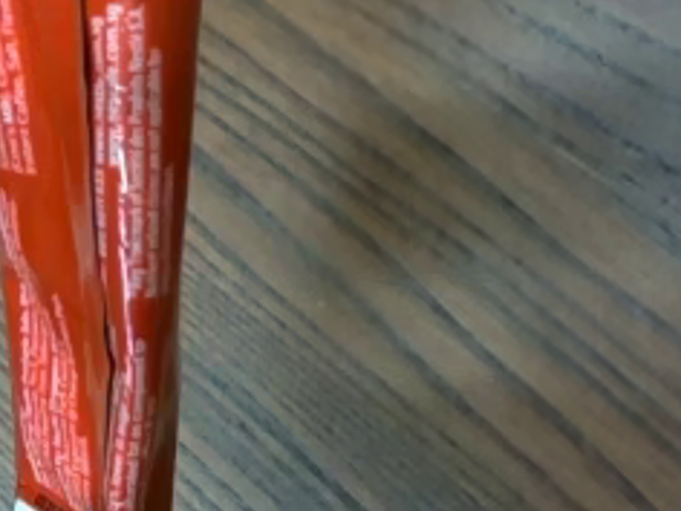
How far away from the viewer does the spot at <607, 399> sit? 0.175 metres
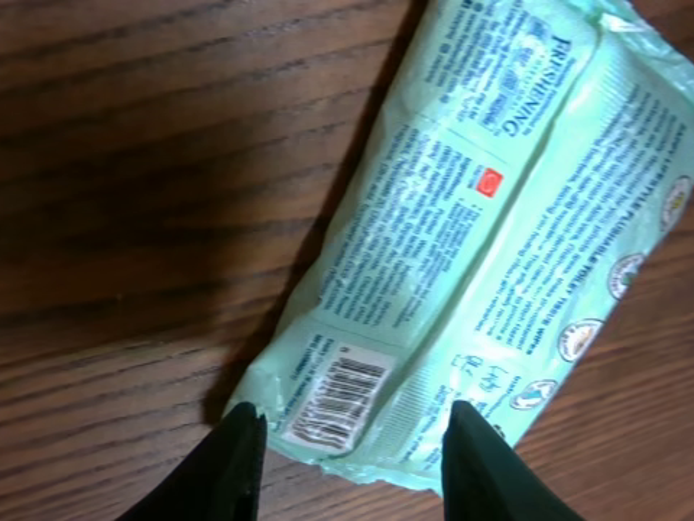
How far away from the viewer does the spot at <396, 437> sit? 0.110 metres
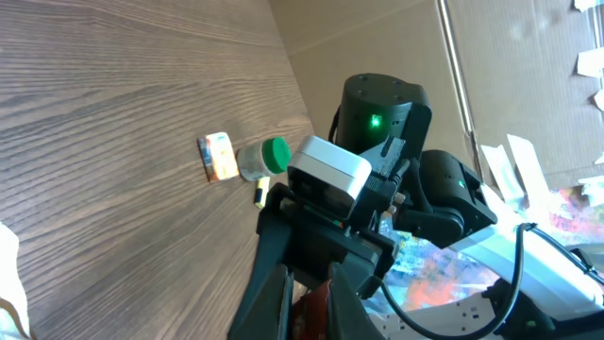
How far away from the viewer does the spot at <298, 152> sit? 0.170 metres
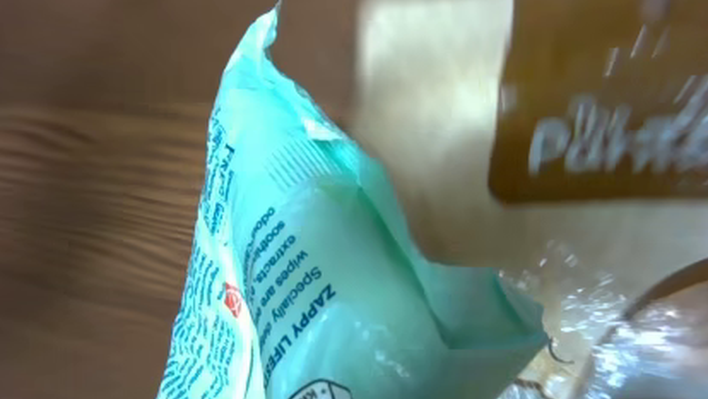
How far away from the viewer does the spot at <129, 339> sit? 0.214 metres
